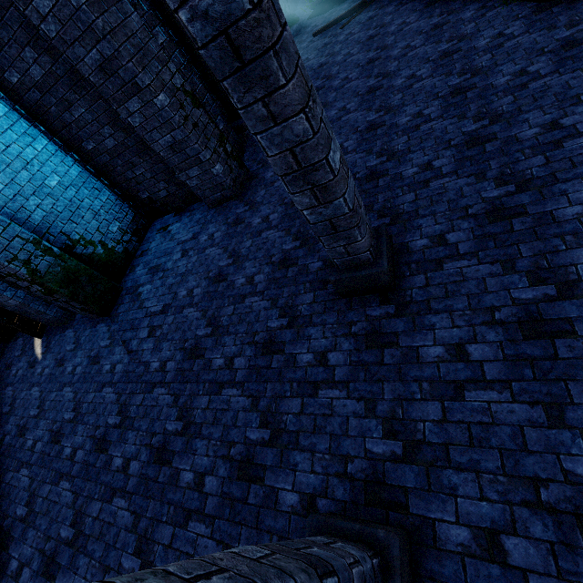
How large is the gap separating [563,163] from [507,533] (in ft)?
12.8

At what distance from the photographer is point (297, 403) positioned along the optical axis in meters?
3.50

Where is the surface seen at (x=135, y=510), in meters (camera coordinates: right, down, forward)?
(-2.04, 2.86, 3.81)

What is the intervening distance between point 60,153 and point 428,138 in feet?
26.3

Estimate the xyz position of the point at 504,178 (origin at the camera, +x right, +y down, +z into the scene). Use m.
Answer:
(2.72, -1.44, 3.73)

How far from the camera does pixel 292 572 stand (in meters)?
1.25

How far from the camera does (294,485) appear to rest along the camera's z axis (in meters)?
3.04

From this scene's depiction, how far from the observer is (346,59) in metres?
8.13

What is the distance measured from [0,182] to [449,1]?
35.4ft

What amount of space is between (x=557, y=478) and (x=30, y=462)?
7848 millimetres

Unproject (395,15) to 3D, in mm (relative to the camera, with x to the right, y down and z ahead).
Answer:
(2896, -7676, 8094)

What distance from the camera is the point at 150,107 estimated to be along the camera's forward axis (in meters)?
5.39

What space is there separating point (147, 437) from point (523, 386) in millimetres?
4773

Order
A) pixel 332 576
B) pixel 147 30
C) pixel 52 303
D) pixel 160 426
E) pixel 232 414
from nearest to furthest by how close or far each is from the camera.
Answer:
1. pixel 332 576
2. pixel 232 414
3. pixel 160 426
4. pixel 147 30
5. pixel 52 303

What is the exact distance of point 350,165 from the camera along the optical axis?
18.0ft

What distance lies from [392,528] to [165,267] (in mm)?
6489

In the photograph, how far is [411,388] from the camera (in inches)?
117

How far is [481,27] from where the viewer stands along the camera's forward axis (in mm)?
5746

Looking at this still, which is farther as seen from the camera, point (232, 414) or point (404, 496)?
point (232, 414)

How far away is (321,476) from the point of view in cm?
296

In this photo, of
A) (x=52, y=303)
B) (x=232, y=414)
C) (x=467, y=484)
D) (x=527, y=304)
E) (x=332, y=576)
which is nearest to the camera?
(x=332, y=576)

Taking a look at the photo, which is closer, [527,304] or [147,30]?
[527,304]

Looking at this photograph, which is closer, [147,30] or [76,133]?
[147,30]
